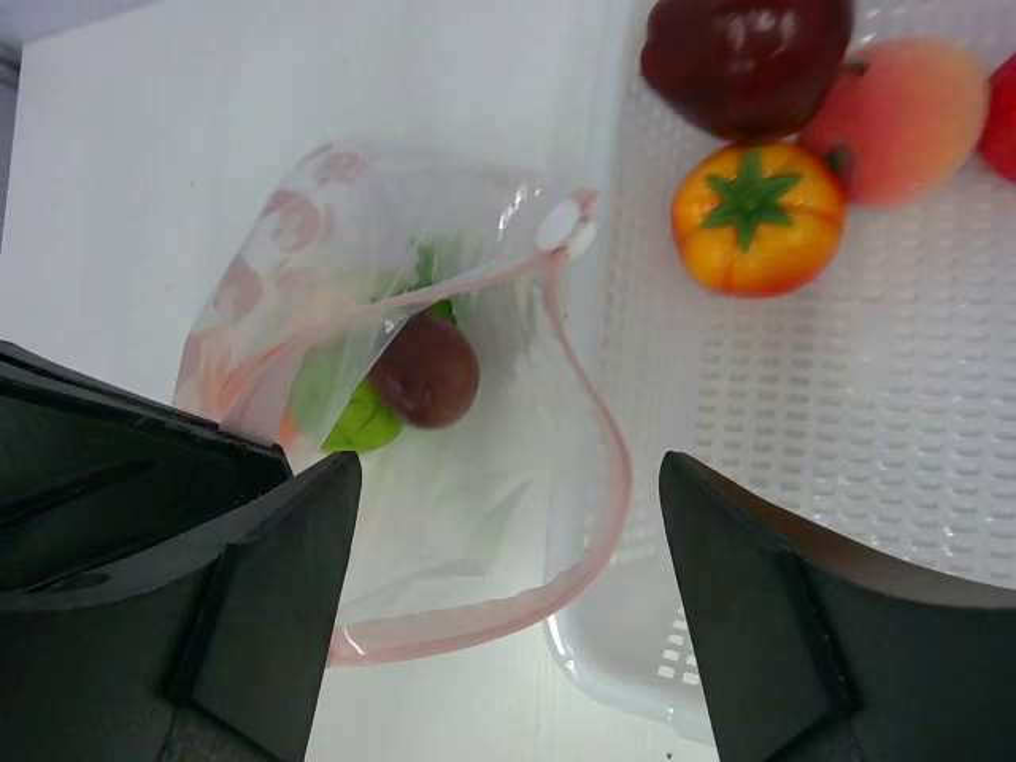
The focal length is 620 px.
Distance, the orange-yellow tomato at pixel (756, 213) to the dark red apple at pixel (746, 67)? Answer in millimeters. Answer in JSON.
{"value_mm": 63}
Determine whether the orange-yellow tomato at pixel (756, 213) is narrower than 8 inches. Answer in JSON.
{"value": true}
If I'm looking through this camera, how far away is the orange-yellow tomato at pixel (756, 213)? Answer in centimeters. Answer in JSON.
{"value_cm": 28.6}
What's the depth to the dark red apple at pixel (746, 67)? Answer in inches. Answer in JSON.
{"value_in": 10.0}
